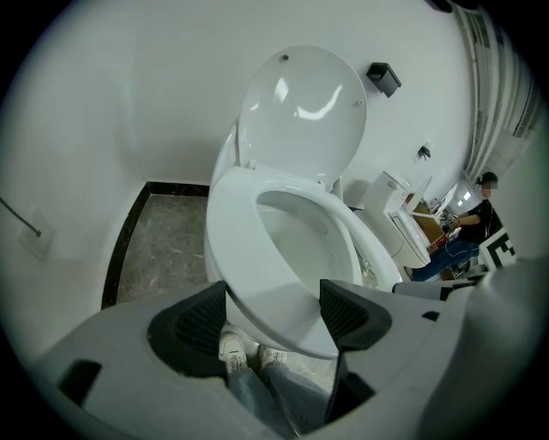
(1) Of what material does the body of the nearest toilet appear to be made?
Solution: White glazed ceramic
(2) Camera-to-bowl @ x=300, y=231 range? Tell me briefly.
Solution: About 45.6 cm from the camera.
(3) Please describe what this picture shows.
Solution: A wide-angle view from a gripper shows a white toilet with its lid raised against a white wall, with another white fixture and a seated person in dark clothing off to the right.
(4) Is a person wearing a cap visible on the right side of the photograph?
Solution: Yes, there is.
